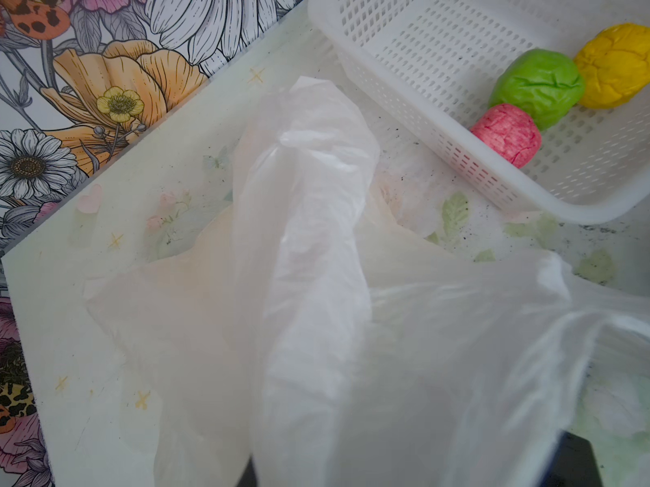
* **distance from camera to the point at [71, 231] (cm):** 40
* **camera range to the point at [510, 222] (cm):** 34
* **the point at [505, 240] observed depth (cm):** 33
